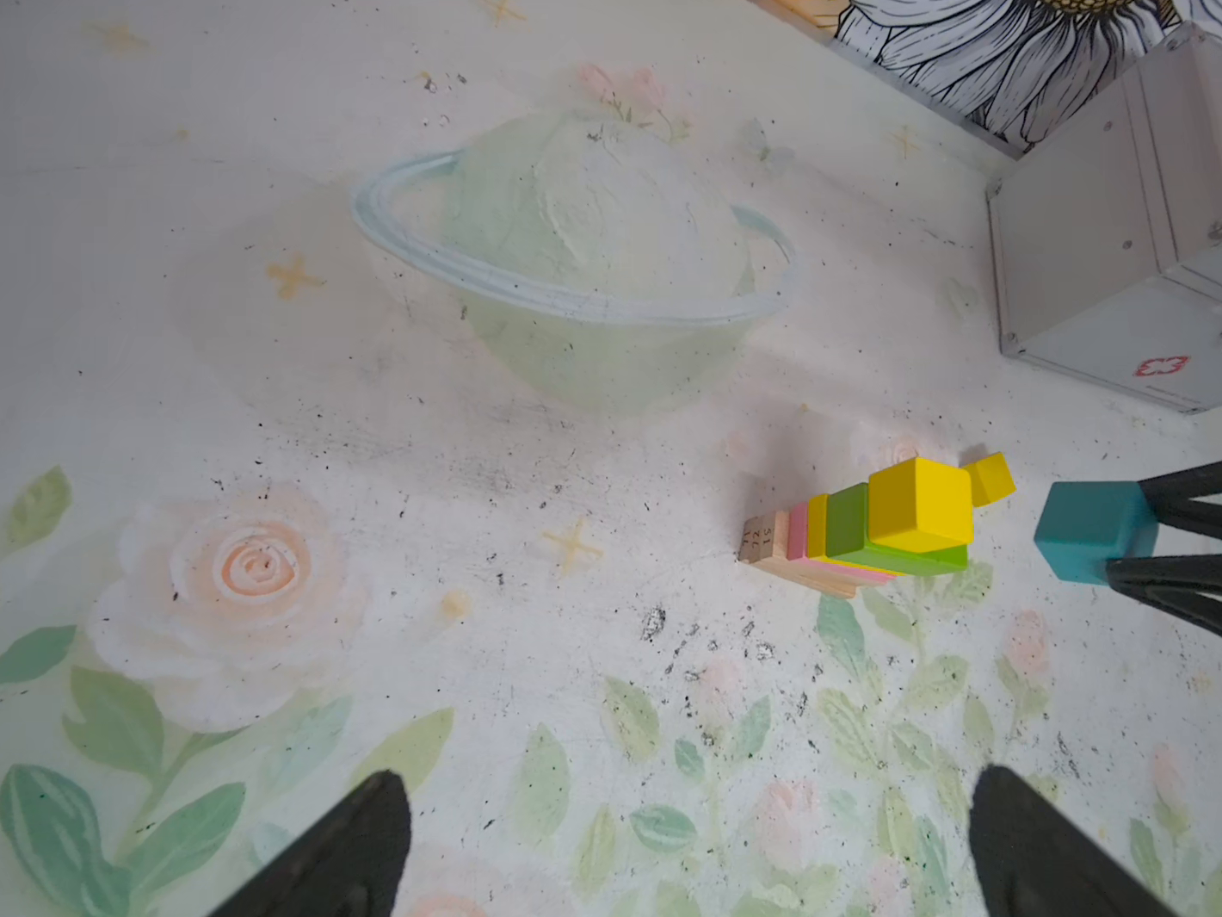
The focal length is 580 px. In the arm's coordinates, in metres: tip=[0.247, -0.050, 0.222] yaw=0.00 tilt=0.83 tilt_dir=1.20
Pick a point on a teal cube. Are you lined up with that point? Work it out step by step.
Teal cube: at (1092, 529)
Spot straight below the gripper: (526, 714)
Offset right in the picture ≈ 0.189 m
Offset up in the picture ≈ 0.067 m
Picture right, in the arm's axes = (cos(yaw), sin(yaw)) = (cos(0.00), sin(0.00)) = (1.000, 0.000)
Picture up, in the arm's axes = (-sin(yaw), cos(yaw)) = (0.000, 1.000)
Move = offset right * picture right + offset up * picture up = 0.189 * (1.000, 0.000) + 0.067 * (0.000, 1.000) = (0.189, 0.067) m
New position = tip + move = (0.247, -0.050) + (0.189, 0.067) = (0.436, 0.017) m
Distance to move = sqrt(0.189^2 + 0.067^2) = 0.201 m
Lined up (within 0.02 m)? 0.201 >= 0.02, so no
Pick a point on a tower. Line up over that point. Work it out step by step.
Tower: at (862, 533)
Spot straight below the gripper: (526, 714)
Offset right in the picture ≈ 0.129 m
Offset up in the picture ≈ 0.073 m
Picture right, in the arm's axes = (cos(yaw), sin(yaw)) = (cos(0.00), sin(0.00)) = (1.000, 0.000)
Picture up, in the arm's axes = (-sin(yaw), cos(yaw)) = (0.000, 1.000)
Move = offset right * picture right + offset up * picture up = 0.129 * (1.000, 0.000) + 0.073 * (0.000, 1.000) = (0.129, 0.073) m
New position = tip + move = (0.247, -0.050) + (0.129, 0.073) = (0.376, 0.023) m
Distance to move = sqrt(0.129^2 + 0.073^2) = 0.148 m
Lined up before moving (within 0.02 m)? 0.148 >= 0.02, so no
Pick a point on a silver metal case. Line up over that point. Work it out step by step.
Silver metal case: at (1157, 275)
Spot straight below the gripper: (526, 714)
Offset right in the picture ≈ 0.364 m
Offset up in the picture ≈ 0.244 m
Picture right, in the arm's axes = (cos(yaw), sin(yaw)) = (cos(0.00), sin(0.00)) = (1.000, 0.000)
Picture up, in the arm's axes = (-sin(yaw), cos(yaw)) = (0.000, 1.000)
Move = offset right * picture right + offset up * picture up = 0.364 * (1.000, 0.000) + 0.244 * (0.000, 1.000) = (0.364, 0.244) m
New position = tip + move = (0.247, -0.050) + (0.364, 0.244) = (0.611, 0.194) m
Distance to move = sqrt(0.364^2 + 0.244^2) = 0.438 m
Lined up before moving (within 0.02 m)? 0.438 >= 0.02, so no
